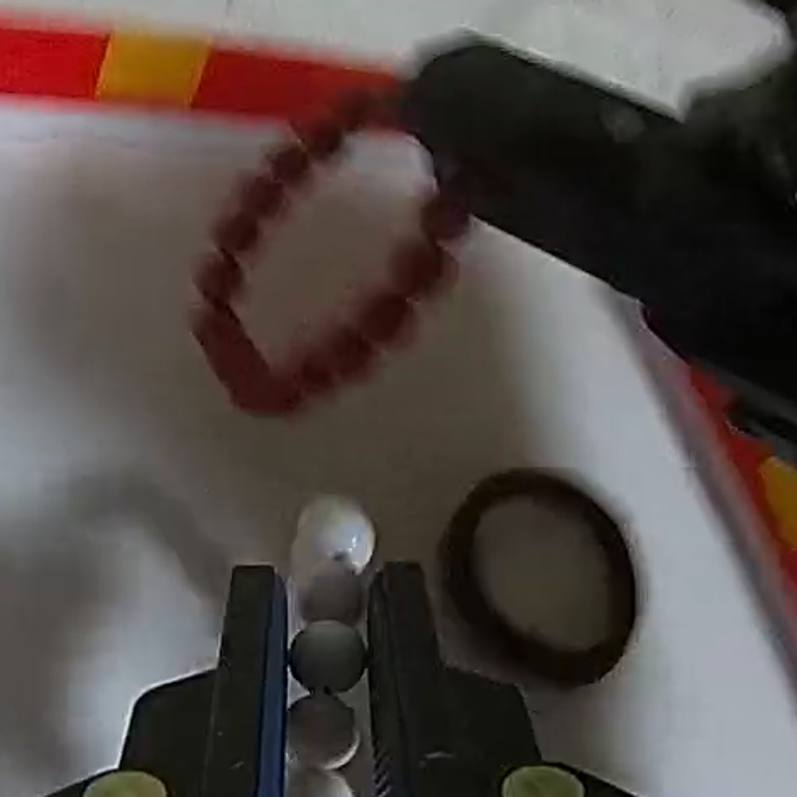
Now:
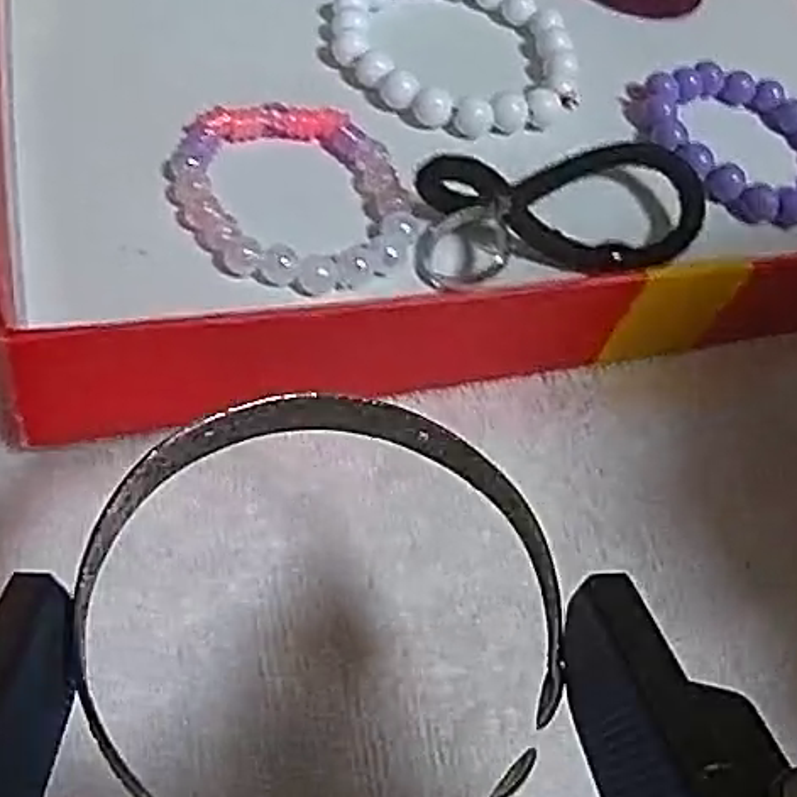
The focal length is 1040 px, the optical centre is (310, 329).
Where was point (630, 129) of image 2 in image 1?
out of view
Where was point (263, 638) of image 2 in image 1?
out of view
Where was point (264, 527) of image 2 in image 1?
out of view
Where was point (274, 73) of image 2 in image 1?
out of view
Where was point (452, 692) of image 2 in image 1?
out of view
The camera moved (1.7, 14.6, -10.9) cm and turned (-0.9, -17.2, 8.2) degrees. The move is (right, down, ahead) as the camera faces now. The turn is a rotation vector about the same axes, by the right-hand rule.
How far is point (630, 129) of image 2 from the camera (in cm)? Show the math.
Same point in image 1: out of view, so can't triangulate
Depth by eye ≈ 24.9 cm
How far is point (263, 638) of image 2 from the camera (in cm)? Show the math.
Same point in image 1: out of view, so can't triangulate
Depth by eye ≈ 16.4 cm
